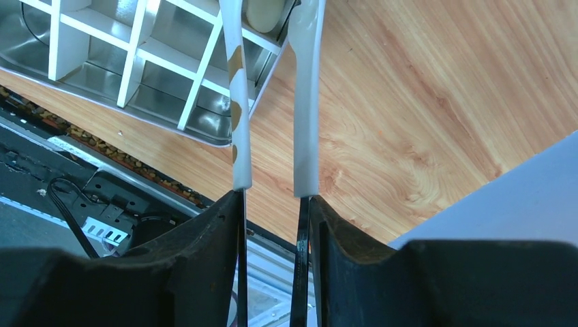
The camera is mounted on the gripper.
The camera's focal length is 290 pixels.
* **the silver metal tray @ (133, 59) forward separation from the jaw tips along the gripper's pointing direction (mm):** 97
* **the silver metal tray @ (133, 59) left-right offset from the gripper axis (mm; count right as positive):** -98
